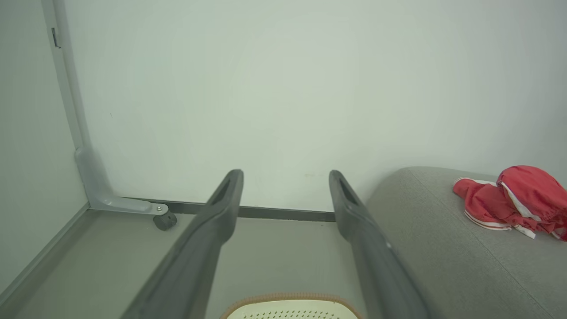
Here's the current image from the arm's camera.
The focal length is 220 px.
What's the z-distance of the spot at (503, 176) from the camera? approximately 41.5 centimeters
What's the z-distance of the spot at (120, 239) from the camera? approximately 58.8 centimeters
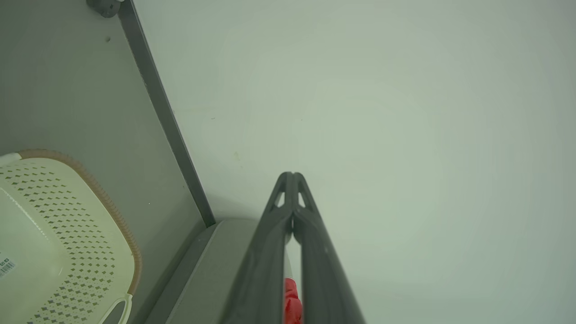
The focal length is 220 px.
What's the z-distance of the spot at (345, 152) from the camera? approximately 64.1 centimeters
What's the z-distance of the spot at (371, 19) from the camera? approximately 46.7 centimeters
